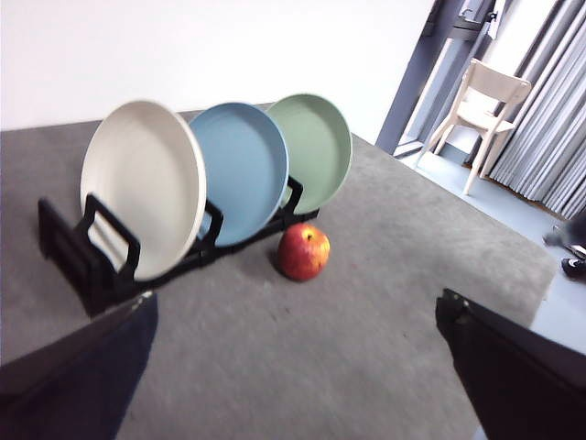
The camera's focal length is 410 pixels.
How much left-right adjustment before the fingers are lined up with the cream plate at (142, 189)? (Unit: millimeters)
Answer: 195 mm to the left, approximately.
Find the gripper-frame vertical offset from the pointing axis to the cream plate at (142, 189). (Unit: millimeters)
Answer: It's 73 mm down.
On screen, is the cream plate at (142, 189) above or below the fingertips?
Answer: The cream plate at (142, 189) appears above the fingertips in the picture.
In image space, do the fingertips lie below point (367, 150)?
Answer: Yes.
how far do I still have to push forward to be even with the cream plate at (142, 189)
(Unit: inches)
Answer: Roughly 15.1 in ahead of the tips.
